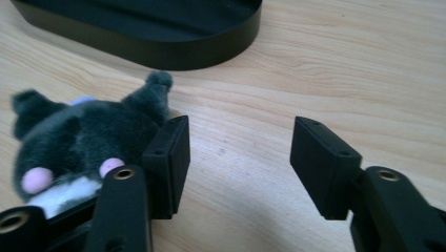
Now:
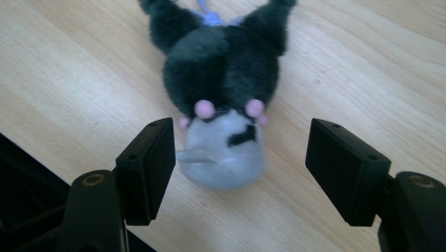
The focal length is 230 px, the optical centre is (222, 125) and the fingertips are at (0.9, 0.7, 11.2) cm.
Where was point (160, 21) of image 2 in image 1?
[26, 114]
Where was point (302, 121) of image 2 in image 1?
[214, 198]
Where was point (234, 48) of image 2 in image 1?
[89, 113]
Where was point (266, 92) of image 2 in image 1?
[133, 154]
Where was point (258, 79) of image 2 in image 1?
[117, 137]
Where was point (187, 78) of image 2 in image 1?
[26, 150]
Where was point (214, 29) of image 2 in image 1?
[74, 105]
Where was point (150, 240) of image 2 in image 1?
out of view
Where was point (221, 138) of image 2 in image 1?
[47, 207]
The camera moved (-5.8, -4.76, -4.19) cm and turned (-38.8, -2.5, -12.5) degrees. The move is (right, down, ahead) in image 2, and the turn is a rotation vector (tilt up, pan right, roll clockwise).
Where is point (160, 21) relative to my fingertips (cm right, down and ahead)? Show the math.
In image 1: (26, 114)
Lens distortion: small
Corrected for the turn = (26, 114) rotated by (38.8, 2.5, 12.5) degrees = (-5, -141)
Shift in x = -5 - 160 = -165 px
Pixels from centre = -5 - 222 = -227 px
Depth = (focal length × move right - pixels from centre × move ahead) / shift = (230 × (-5.8) - (-227) × (-4.19)) / (-165) = (-1334 - 951.13) / (-165) = -2285.13 / (-165) = 13.8 cm
Right of the camera = (x - centre x) × depth / focal length = (160 - 222) × 13.8 / 230 = -3.7 cm
Down from the camera = (y - centre y) × depth / focal length = (21 - 125) × 13.8 / 230 = -6.2 cm
Offset = (right, down, depth) - fingertips = (-3.7, -6.2, 13.8) - (0.9, 0.7, 11.2) = (-4.6, -6.9, 2.6) cm
Is that point where the fingertips would close? no
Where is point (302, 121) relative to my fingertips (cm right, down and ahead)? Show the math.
In image 1: (214, 198)
Lens distortion: small
Corrected for the turn = (214, 198) rotated by (38.8, 2.5, 12.5) degrees = (226, 35)
Shift in y = 35 - 121 = -86 px
Pixels from centre = 35 - 125 = -90 px
Depth = (focal length × move down - pixels from centre × move ahead) / shift = (230 × (-4.76) - (-90) × (-4.19)) / (-86) = (-1094.8 - 377.1) / (-86) = -1471.9 / (-86) = 17.1 cm
Right of the camera = (x - centre x) × depth / focal length = (302 - 222) × 17.1 / 230 = 5.9 cm
Down from the camera = (y - centre y) × depth / focal length = (121 - 125) × 17.1 / 230 = -0.3 cm
Offset = (right, down, depth) - fingertips = (5.9, -0.3, 17.1) - (0.9, 0.7, 11.2) = (5.0, -1.0, 5.9) cm
Is that point where the fingertips would close? no
